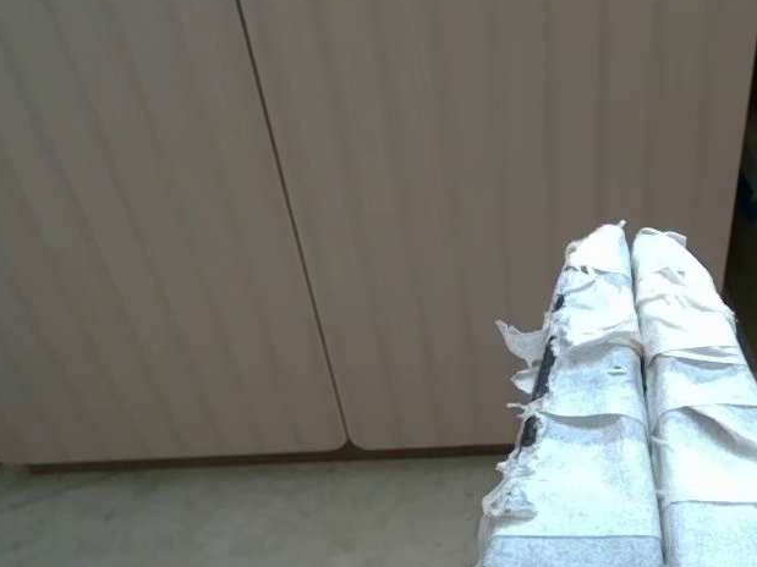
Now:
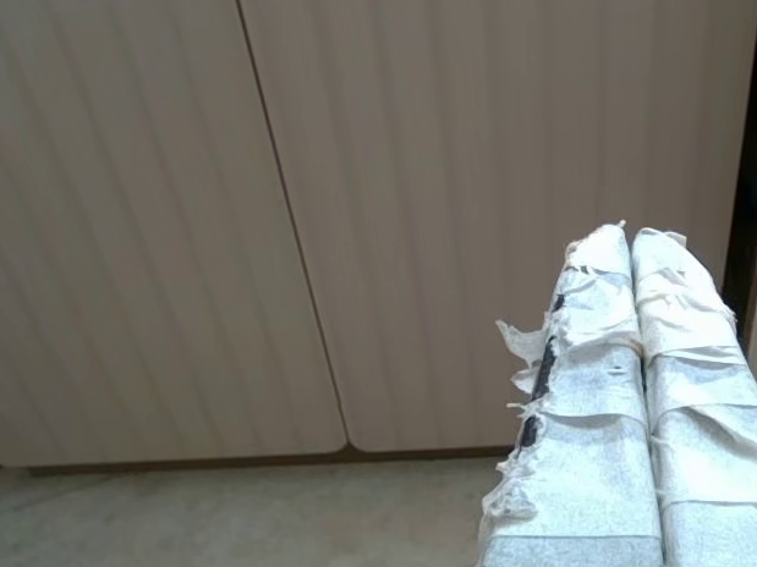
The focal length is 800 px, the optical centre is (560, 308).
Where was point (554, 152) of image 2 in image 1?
[554, 149]
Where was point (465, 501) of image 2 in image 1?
[464, 500]
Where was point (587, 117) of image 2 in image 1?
[587, 115]
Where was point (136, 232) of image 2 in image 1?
[135, 230]
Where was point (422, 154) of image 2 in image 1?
[422, 152]
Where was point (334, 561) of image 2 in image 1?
[333, 559]
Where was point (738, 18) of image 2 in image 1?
[738, 16]
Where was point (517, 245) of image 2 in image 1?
[517, 242]
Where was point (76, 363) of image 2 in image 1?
[75, 361]
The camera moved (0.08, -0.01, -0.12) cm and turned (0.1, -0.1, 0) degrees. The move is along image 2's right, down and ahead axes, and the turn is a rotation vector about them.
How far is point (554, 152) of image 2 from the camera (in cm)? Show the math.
Match in image 1: (554, 149)
Lens distortion: small
Without the rotation = (554, 149) rotated by (-0.1, 0.1, 0) degrees = (555, 150)
Shift in y = 150 - 152 = -2 px, too small to triangulate
Depth by eye ≈ 72.3 cm
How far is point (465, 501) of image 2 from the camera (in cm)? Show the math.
Match in image 1: (464, 500)
Lens distortion: small
Without the rotation = (464, 500) rotated by (-0.1, 0.1, 0) degrees = (465, 501)
Shift in x = 465 - 465 = 0 px, too small to triangulate
Depth by eye ≈ 95.4 cm
